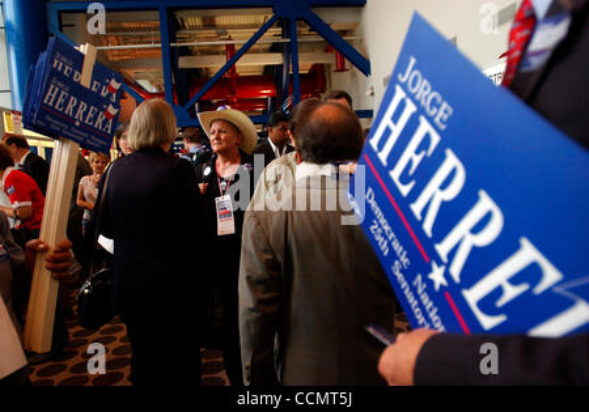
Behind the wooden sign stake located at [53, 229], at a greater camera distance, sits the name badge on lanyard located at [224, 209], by 0.80m.
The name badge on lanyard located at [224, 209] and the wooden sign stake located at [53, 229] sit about 0.91m from each other.
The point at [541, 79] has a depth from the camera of 0.85m.
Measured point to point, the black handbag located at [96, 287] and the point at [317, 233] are 1.04m apart.
